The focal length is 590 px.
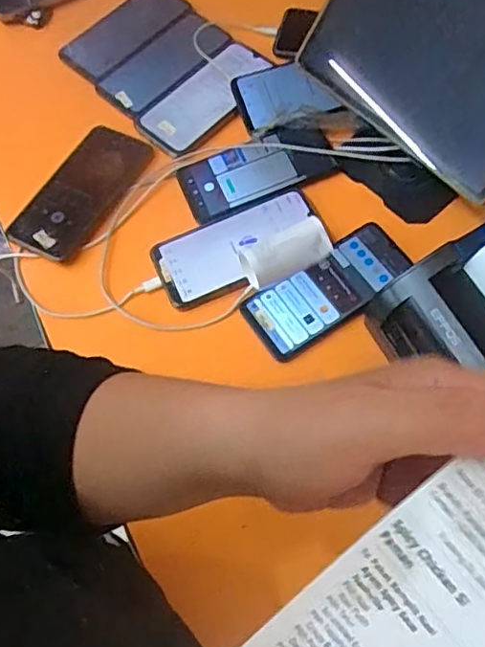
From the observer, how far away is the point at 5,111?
792 millimetres

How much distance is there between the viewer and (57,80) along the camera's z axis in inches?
30.86

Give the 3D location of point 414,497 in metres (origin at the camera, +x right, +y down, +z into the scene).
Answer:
(0.055, 0.056, 0.182)

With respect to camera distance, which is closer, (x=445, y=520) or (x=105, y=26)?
(x=445, y=520)

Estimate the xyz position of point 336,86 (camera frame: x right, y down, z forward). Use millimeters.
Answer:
(100, -248, 623)

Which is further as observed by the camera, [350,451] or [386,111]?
[386,111]

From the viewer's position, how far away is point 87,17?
2.569 ft

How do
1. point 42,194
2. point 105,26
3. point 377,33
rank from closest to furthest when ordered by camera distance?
point 377,33
point 42,194
point 105,26

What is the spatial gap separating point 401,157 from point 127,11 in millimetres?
428

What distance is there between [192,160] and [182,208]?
0.175 feet

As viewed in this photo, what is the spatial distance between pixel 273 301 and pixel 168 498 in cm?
32.9

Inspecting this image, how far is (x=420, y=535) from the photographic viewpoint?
0.180 m

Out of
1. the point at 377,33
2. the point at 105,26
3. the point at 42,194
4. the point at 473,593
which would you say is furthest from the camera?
the point at 105,26

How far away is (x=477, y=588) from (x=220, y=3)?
1158 mm

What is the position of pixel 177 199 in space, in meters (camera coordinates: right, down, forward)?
(-0.070, -0.135, 0.658)

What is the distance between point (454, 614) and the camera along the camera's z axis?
17.5 cm

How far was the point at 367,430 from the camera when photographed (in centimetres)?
18.4

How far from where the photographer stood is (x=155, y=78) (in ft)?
2.368

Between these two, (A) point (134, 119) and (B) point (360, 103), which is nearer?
(B) point (360, 103)

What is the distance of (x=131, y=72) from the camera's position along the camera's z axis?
735 mm

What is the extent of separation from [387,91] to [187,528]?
18.27 inches

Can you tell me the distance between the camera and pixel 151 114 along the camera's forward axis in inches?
27.52

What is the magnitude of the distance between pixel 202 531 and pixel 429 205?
1.265ft
